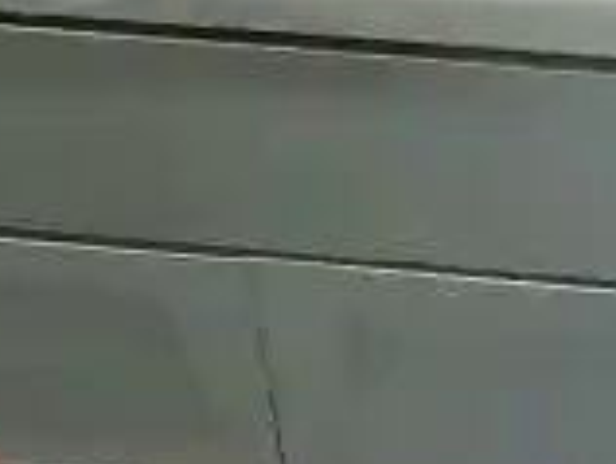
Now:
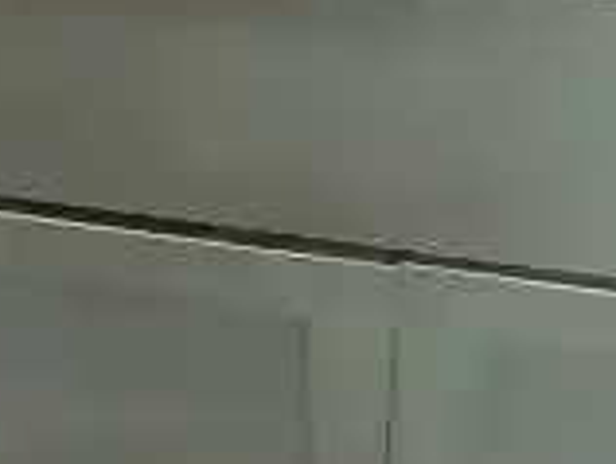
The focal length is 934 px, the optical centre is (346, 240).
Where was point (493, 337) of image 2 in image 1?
[350, 304]
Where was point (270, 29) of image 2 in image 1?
[75, 89]
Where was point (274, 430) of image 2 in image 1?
[160, 366]
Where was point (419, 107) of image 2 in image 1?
[242, 146]
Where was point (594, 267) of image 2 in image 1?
[436, 256]
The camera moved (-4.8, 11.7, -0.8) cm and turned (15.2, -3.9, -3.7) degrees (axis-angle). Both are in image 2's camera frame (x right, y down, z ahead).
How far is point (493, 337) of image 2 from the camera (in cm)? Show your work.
In image 1: (350, 304)
Lens distortion: small
Without the rotation = (350, 304) rotated by (-15.2, 3.9, 3.7) degrees = (403, 566)
Disparity in y = 566 - 337 = 229 px
Pixels from centre = 566 - 240 = 326 px
Depth = (focal length · move down - pixels from centre · move ahead) / disparity = (934 · 11.7 - 326 · (-0.8)) / 229 = (10927.8 - (-260.8)) / 229 = 11188.6 / 229 = 48.9 cm
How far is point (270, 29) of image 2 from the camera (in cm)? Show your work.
In image 1: (75, 89)
Lens distortion: small
Without the rotation = (75, 89) rotated by (-15.2, 3.9, 3.7) degrees = (147, 324)
Disparity in y = 324 - 29 = 295 px
Pixels from centre = 324 - 240 = 84 px
Depth = (focal length · move down - pixels from centre · move ahead) / disparity = (934 · 11.7 - 84 · (-0.8)) / 295 = (10927.8 - (-67.2)) / 295 = 10995 / 295 = 37.3 cm
